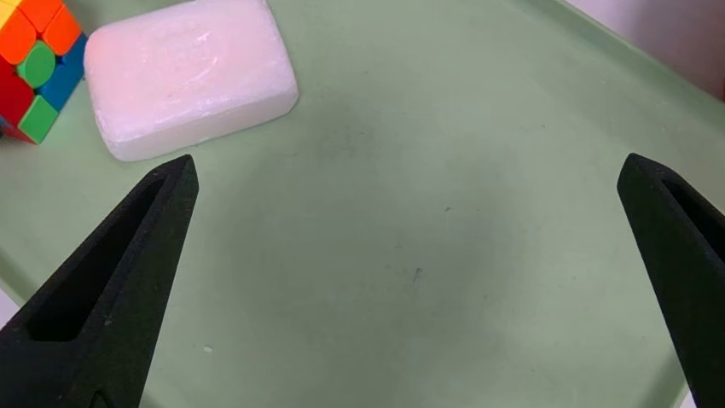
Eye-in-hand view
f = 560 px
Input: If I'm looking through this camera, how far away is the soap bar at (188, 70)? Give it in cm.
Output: 23.6 cm.
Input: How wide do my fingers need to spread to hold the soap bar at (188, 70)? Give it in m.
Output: 0.084 m.
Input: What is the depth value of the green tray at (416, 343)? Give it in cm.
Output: 22.7 cm.
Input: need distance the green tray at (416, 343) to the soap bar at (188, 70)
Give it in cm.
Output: 15.0 cm.
